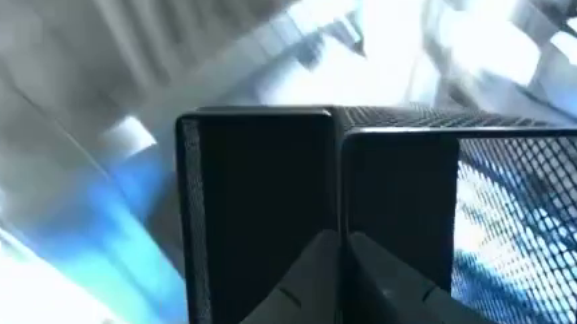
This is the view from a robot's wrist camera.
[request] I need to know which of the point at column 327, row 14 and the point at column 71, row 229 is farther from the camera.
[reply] point at column 327, row 14
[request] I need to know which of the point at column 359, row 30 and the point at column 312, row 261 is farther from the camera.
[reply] point at column 359, row 30
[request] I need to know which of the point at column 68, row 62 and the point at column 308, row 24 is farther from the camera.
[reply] point at column 308, row 24
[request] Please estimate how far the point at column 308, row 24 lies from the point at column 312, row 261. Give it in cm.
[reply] 109.9
